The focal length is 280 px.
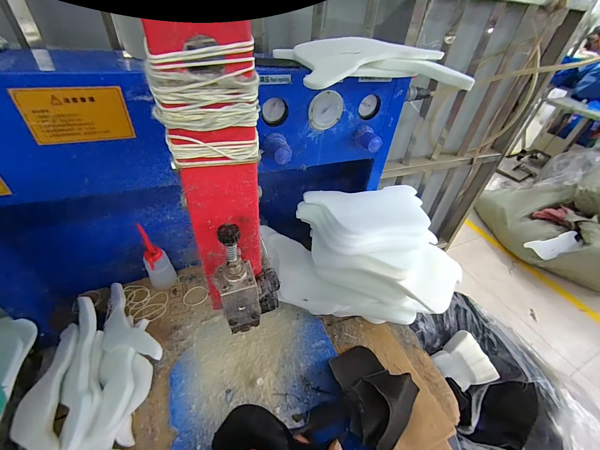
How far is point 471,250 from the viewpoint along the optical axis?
173.0 cm

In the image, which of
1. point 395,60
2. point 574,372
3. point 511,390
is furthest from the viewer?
point 574,372

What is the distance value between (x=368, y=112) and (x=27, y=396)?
2.318 ft

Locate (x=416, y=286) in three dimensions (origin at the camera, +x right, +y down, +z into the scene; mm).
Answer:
(206, 109, 487)

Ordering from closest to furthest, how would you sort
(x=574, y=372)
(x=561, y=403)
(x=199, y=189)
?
(x=199, y=189) → (x=561, y=403) → (x=574, y=372)

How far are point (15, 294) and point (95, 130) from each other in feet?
1.104

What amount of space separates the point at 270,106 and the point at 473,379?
82.1 cm

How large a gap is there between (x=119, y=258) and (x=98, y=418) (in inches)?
11.62

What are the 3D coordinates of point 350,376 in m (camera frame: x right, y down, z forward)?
(0.087, 0.263, 0.479)

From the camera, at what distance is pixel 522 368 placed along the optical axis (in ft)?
2.303

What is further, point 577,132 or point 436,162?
point 577,132

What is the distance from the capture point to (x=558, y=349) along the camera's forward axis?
1.289 metres

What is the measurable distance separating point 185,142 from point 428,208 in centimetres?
92.7

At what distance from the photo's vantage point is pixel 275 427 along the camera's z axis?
0.884 feet

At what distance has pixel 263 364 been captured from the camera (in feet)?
1.643

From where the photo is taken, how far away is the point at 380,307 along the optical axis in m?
0.544

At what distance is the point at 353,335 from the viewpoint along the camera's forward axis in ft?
1.842

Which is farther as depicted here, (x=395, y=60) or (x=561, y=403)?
(x=561, y=403)

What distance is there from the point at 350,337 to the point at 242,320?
33.5 cm

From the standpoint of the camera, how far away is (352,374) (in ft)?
1.595

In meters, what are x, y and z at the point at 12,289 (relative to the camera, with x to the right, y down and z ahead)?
(-0.462, 0.103, 0.443)

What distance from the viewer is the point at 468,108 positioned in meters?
0.767
